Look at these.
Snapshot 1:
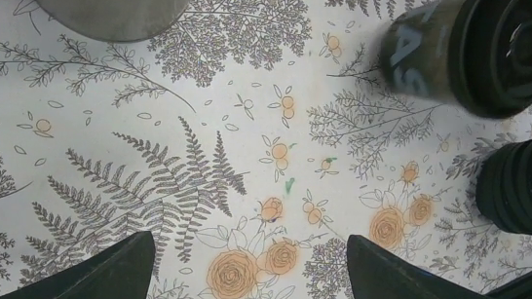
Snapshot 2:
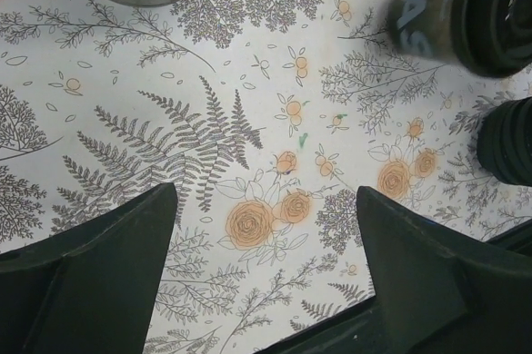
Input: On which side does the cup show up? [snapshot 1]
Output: Right.
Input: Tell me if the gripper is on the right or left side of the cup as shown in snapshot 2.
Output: Left.
